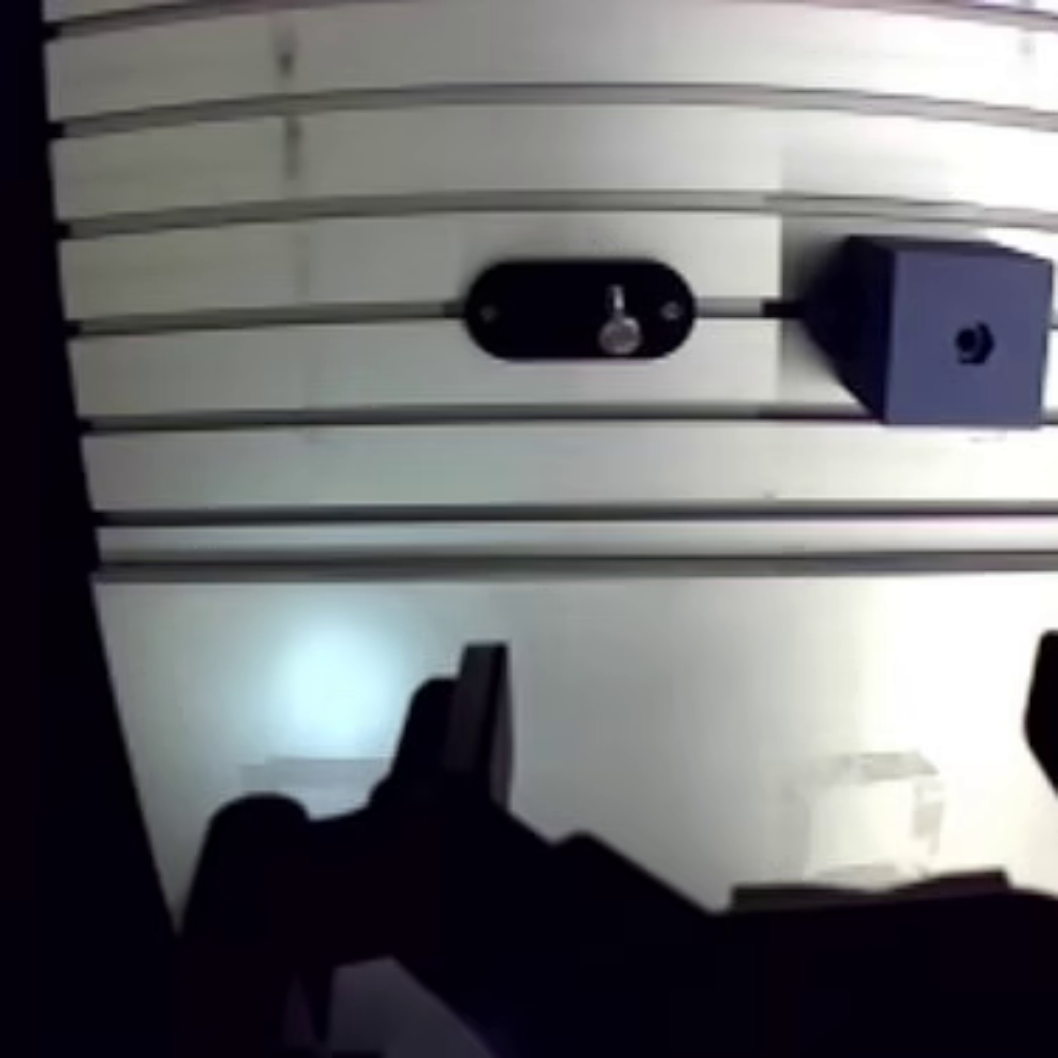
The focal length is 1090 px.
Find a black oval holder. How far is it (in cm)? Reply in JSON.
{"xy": [533, 308], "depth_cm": 47.8}
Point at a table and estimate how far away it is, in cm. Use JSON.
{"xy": [806, 465], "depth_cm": 52.1}
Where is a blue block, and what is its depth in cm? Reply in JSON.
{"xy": [921, 294], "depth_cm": 42.1}
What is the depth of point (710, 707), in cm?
55.6
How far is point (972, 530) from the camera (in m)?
0.537
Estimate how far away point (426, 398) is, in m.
0.503
